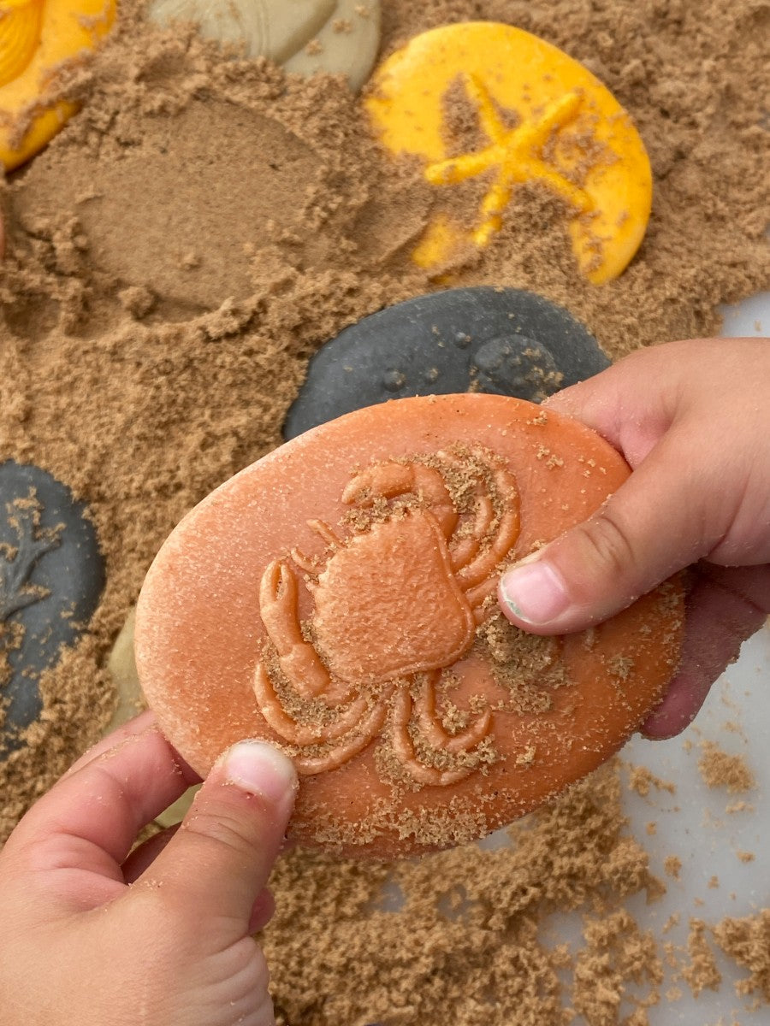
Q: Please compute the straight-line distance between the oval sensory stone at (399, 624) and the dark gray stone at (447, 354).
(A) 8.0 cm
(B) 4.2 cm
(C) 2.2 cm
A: A
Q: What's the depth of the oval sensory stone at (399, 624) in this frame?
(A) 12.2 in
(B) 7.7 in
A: B
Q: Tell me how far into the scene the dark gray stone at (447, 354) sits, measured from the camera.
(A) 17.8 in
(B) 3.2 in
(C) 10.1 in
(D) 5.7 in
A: C
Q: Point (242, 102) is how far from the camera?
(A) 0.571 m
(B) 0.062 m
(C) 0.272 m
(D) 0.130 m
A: C
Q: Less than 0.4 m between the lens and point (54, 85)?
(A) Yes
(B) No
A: A
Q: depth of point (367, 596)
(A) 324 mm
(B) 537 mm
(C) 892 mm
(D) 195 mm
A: D
